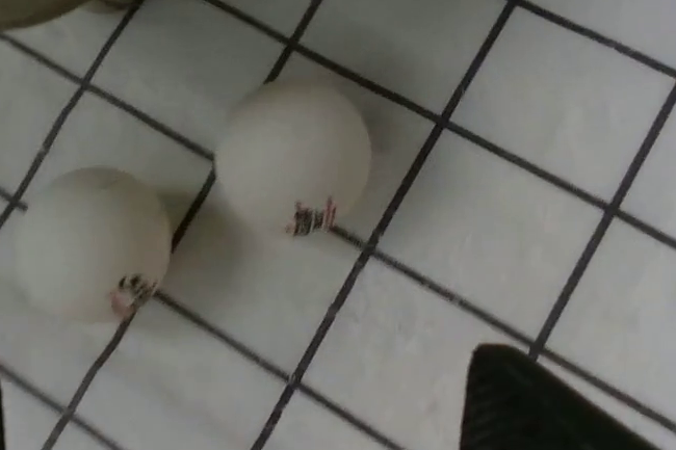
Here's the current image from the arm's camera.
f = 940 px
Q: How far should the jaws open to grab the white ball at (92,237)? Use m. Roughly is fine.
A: 0.04
